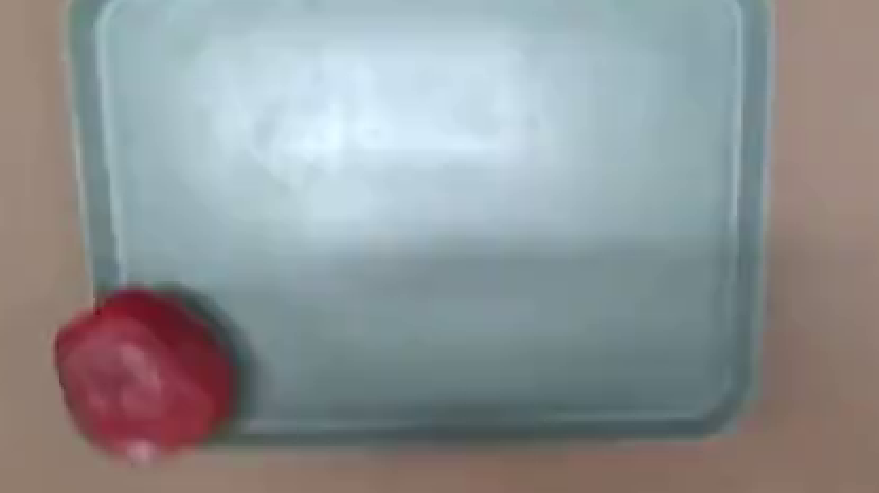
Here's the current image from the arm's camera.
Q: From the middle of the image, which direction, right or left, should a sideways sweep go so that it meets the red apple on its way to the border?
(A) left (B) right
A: A
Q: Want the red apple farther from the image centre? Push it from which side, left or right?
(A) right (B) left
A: A
